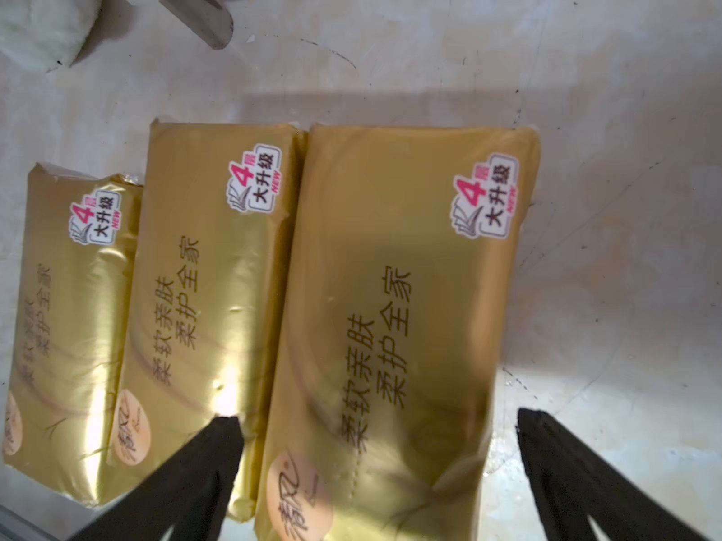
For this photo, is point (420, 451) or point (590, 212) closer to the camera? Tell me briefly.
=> Out of point (420, 451) and point (590, 212), closest to the camera is point (420, 451).
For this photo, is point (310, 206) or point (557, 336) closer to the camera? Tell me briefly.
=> Out of point (310, 206) and point (557, 336), closest to the camera is point (310, 206).
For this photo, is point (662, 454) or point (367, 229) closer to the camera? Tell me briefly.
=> Out of point (662, 454) and point (367, 229), closest to the camera is point (367, 229).
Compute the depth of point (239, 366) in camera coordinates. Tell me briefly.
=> From the lens, point (239, 366) is about 125mm away.
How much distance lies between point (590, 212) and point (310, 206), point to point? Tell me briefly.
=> As the crow flies, point (590, 212) to point (310, 206) is 138mm.
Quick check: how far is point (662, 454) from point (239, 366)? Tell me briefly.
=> Point (239, 366) lies at a distance from point (662, 454) of about 194mm.
